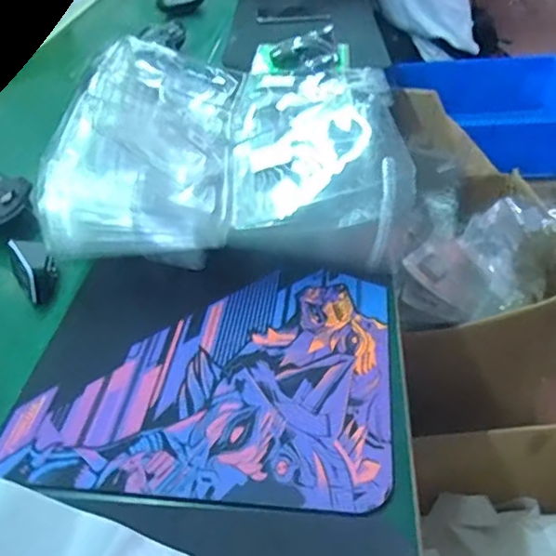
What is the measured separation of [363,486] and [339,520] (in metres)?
0.029

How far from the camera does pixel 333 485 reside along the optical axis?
0.403 meters

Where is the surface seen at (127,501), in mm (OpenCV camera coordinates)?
(-103, 154, 399)

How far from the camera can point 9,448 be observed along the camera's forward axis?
0.436 m

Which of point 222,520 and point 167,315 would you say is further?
point 167,315

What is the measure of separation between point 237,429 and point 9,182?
45.4cm

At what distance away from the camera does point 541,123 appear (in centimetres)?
111.5

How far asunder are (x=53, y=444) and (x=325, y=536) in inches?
8.42

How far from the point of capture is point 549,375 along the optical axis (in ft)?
3.290

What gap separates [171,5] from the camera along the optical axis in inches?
51.53

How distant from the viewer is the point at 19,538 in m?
0.199

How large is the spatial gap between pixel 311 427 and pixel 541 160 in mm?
972

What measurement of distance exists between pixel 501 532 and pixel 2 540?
2.574 ft

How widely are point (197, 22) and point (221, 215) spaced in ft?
3.414

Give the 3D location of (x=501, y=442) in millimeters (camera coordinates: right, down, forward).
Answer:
(307, 226, 797)

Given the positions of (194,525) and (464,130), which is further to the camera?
(464,130)

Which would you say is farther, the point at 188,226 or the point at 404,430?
the point at 188,226

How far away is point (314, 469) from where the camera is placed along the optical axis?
1.354 ft

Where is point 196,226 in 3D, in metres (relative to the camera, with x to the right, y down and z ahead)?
(-0.076, -0.048, 0.544)

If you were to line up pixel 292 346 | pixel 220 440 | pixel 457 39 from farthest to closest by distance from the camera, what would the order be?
pixel 457 39, pixel 292 346, pixel 220 440

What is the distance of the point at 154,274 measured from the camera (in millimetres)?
579

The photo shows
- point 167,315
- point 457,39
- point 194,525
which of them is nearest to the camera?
point 194,525

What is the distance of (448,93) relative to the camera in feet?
4.714
